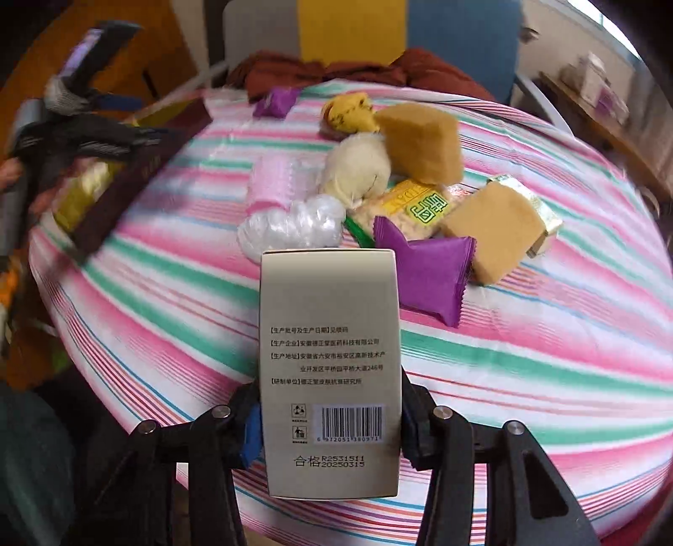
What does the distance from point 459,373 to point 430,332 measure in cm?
3.2

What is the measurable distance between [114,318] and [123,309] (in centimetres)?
1.7

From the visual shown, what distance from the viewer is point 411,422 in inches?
3.03

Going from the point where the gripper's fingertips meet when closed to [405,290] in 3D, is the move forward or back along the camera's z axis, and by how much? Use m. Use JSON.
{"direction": "forward", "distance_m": 0.023}

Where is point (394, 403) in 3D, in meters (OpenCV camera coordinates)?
(0.023, 0.040, 0.085)

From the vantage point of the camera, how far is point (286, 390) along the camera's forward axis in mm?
88

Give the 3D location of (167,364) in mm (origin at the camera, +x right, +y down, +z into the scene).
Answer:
(-122, 53, 160)

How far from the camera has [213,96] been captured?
413 millimetres

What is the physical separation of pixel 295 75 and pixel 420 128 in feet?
1.050

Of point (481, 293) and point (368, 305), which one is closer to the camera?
point (368, 305)

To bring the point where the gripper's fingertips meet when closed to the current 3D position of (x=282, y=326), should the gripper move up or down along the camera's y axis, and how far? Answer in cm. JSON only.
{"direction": "up", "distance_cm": 2.4}

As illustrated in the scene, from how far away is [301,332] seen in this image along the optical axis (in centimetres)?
9.2

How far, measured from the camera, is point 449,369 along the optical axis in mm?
139

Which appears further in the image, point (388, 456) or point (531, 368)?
point (531, 368)

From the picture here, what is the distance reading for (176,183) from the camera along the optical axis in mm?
261

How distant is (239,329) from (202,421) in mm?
99

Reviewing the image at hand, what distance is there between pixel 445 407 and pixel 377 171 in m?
0.166

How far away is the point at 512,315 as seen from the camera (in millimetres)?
148

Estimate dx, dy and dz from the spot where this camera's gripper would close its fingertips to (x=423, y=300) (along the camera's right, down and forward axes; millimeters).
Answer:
(56, -32, 22)

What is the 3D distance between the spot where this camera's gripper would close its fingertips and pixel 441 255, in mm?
87

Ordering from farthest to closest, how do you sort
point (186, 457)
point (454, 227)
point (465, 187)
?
1. point (465, 187)
2. point (454, 227)
3. point (186, 457)

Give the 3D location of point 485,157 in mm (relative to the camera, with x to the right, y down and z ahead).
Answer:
(177, -155, 226)

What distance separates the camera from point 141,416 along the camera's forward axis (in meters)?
0.144

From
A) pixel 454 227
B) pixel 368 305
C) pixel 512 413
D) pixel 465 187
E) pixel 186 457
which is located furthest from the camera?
pixel 465 187

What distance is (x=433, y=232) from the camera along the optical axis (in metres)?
0.168

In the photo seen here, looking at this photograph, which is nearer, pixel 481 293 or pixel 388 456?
pixel 388 456
